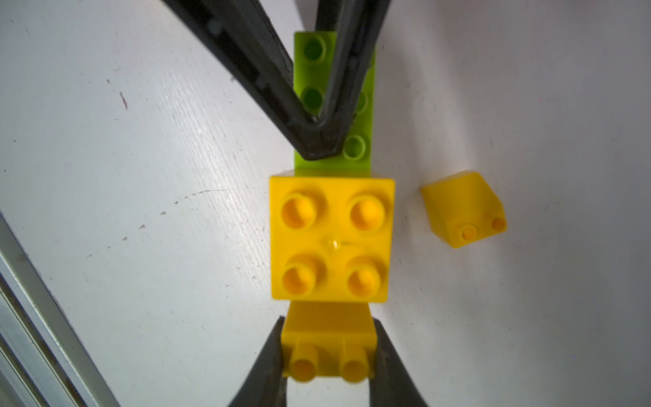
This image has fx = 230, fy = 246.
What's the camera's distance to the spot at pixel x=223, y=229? 160 millimetres
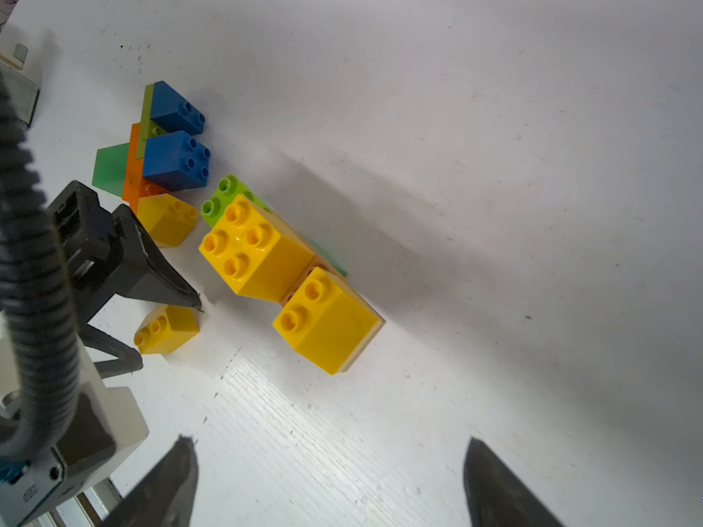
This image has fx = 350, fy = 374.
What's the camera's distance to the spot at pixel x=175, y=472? 82 millimetres
